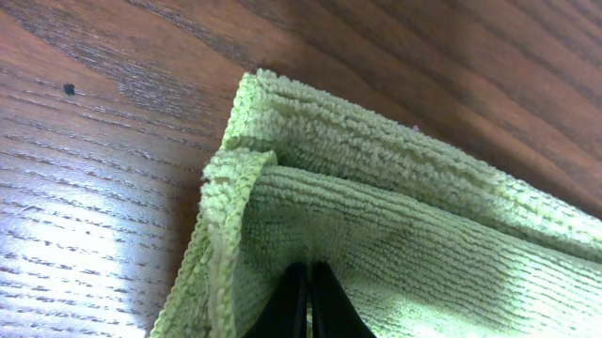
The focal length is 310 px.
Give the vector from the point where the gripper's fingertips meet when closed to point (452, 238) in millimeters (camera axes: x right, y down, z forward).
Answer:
(49, -11, 2)

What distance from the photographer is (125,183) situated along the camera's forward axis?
8.2 centimetres

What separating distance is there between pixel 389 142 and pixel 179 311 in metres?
0.075

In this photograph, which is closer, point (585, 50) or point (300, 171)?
point (300, 171)

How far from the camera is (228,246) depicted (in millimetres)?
72

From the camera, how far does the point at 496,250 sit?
0.102 metres

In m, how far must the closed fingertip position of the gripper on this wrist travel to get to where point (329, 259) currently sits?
0.012

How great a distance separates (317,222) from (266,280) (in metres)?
0.022

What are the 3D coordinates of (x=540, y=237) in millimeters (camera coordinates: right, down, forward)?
(88, 25, 112)

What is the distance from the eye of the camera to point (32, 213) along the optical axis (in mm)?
77

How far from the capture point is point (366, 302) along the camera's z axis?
0.097 meters

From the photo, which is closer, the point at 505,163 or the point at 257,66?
the point at 257,66

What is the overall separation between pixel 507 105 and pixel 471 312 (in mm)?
75

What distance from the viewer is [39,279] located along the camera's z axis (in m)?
0.080

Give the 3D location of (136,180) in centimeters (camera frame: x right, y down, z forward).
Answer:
(-4.5, 0.3, 8.3)

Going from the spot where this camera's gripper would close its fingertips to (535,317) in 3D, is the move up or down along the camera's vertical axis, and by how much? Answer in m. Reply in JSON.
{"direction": "down", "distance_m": 0.021}

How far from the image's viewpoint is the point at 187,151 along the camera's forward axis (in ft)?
0.279

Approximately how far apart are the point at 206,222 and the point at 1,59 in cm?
6.1

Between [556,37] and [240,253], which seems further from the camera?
[556,37]

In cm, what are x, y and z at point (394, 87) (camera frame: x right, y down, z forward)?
(3.0, -2.7, 9.9)

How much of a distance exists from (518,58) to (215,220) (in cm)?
11.9

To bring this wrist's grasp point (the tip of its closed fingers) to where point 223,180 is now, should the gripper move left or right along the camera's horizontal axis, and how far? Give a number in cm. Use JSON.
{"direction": "left", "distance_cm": 1.9}

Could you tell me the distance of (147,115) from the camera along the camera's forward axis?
81 millimetres

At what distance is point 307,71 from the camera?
0.091 meters
